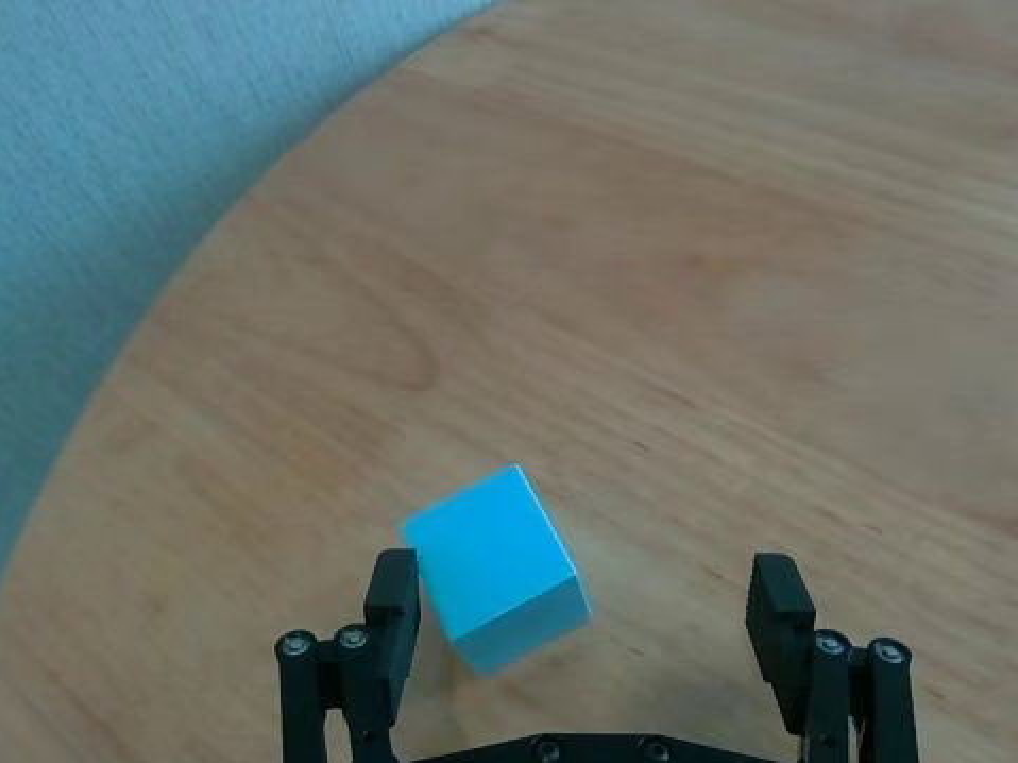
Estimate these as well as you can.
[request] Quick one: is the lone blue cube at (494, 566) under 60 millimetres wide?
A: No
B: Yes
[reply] B: Yes
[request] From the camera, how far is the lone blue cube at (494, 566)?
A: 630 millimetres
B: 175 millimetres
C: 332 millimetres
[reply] B: 175 millimetres
